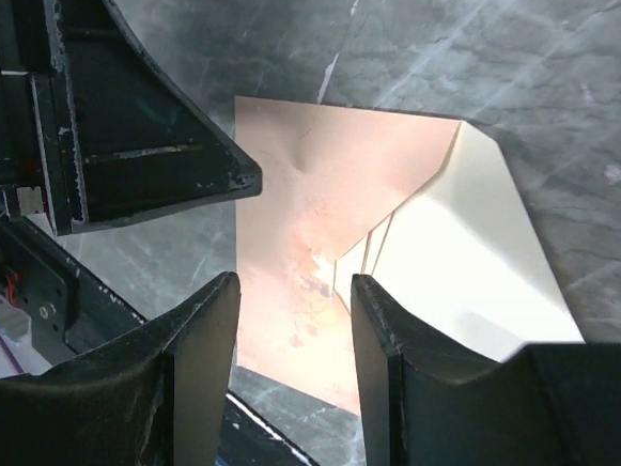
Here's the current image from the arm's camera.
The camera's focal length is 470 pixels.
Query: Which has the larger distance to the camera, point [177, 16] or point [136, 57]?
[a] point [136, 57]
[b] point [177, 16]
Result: [b]
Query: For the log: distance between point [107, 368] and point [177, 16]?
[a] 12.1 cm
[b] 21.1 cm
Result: [b]
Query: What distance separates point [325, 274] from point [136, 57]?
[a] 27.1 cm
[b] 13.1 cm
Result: [b]
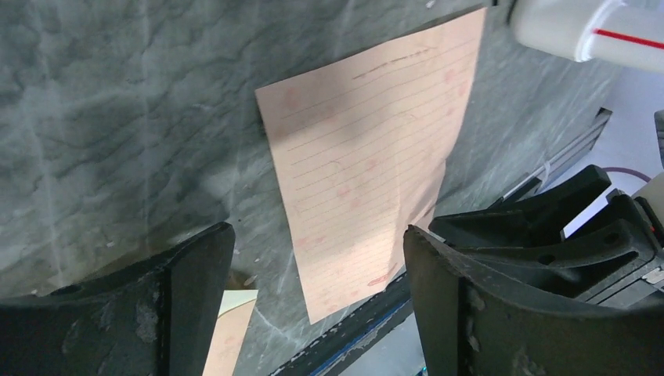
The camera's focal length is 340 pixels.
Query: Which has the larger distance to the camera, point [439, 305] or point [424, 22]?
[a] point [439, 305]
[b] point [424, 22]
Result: [b]
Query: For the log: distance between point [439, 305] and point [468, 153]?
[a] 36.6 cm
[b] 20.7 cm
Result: [b]
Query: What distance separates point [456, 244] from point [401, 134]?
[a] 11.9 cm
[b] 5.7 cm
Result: [a]
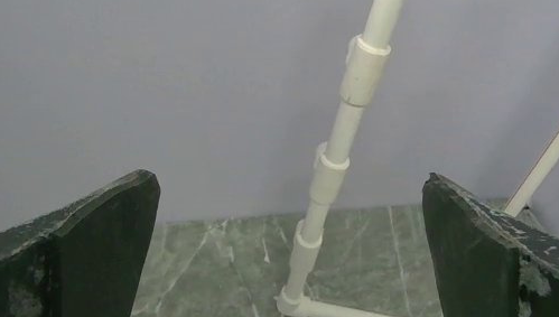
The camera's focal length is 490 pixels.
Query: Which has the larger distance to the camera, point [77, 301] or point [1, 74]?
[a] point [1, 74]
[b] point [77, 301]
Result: [a]
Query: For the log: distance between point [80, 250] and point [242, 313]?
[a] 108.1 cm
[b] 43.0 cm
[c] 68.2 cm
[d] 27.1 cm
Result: [c]
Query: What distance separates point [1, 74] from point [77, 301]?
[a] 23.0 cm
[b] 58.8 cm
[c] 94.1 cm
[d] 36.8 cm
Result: [b]
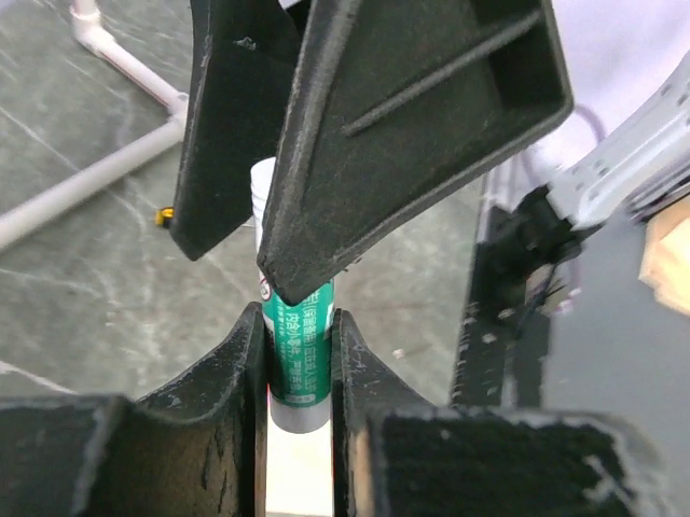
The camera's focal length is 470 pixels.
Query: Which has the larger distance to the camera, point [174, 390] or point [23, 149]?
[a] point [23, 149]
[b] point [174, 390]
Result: [a]
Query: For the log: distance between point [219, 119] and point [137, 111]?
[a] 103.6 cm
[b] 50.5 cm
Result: [b]
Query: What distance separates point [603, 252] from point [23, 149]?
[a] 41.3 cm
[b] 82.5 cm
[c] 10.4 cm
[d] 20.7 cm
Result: [b]
